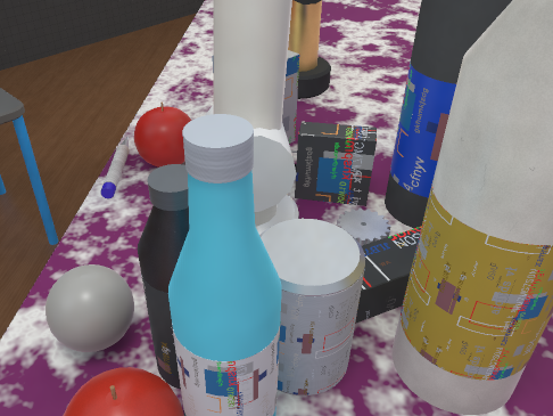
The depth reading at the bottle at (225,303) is 25 cm.
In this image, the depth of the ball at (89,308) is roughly 37 cm.
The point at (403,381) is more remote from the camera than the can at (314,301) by 8 cm.
